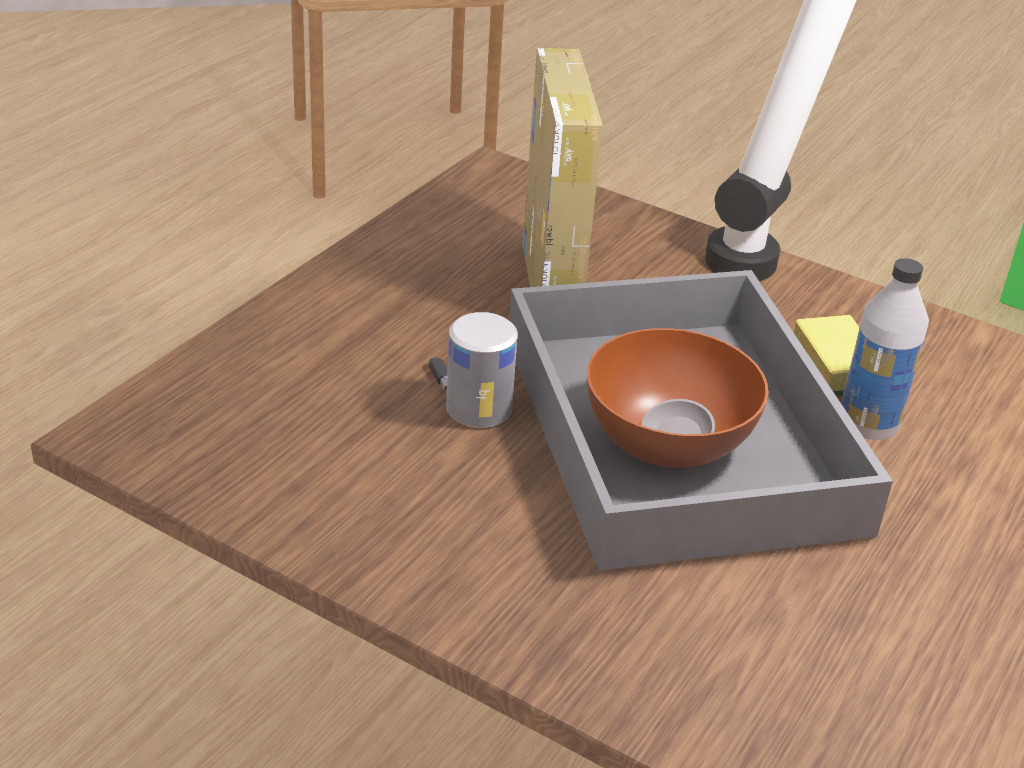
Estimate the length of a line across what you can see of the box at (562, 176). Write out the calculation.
Actual span: about 28.6 cm
Opposite edges: (555, 284), (572, 49)
Apparent span = sqrt((572 - 555)^2 + (284 - 49)^2) = 236 px
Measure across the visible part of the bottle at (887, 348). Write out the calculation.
Actual span: about 6.8 cm
Opposite edges: (856, 340), (918, 356)
Apparent span = sqrt((918 - 856)^2 + (356 - 340)^2) = 64 px
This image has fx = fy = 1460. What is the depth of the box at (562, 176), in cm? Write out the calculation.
Depth = focal length * actual span / apparent span = 1460 * 28.6 / 236 = 176.9 cm
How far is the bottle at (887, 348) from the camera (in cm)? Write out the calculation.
Depth = focal length * actual span / apparent span = 1460 * 6.8 / 64 = 155.1 cm
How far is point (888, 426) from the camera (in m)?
1.632
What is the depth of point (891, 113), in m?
3.736
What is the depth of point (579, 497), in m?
1.491
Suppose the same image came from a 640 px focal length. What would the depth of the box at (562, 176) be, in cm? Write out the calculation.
Depth = focal length * actual span / apparent span = 640 * 28.6 / 236 = 77.6 cm
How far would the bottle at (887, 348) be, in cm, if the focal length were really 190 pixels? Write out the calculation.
Depth = focal length * actual span / apparent span = 190 * 6.8 / 64 = 20.2 cm
